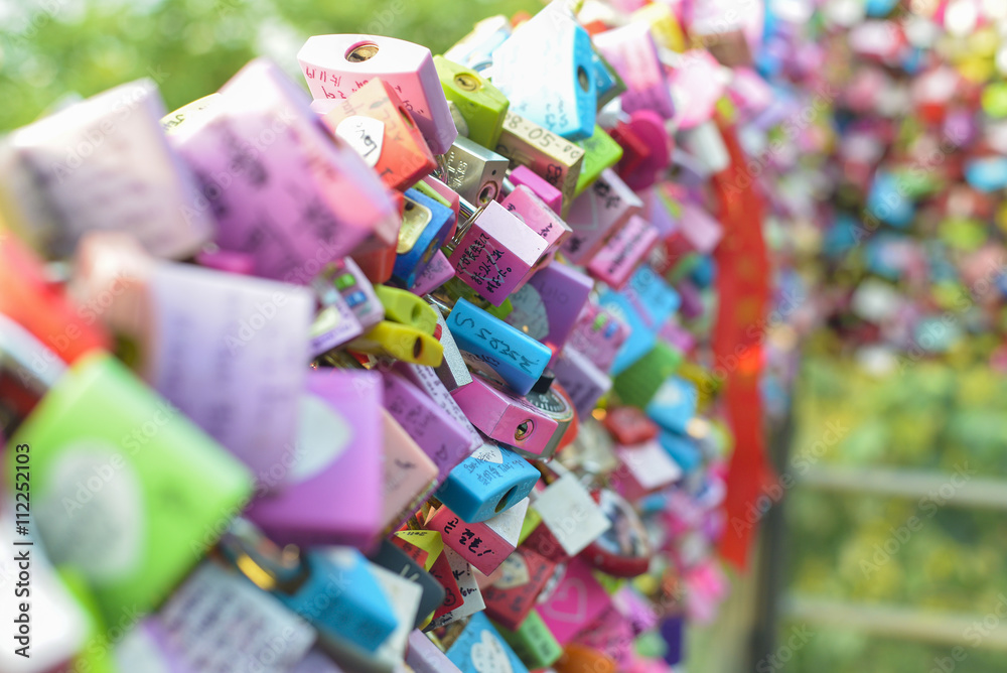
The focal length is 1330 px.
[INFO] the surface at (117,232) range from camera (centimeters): 26.4
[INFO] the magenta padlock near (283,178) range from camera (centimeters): 27.6
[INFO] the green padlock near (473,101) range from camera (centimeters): 40.1
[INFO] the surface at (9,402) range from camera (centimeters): 25.4
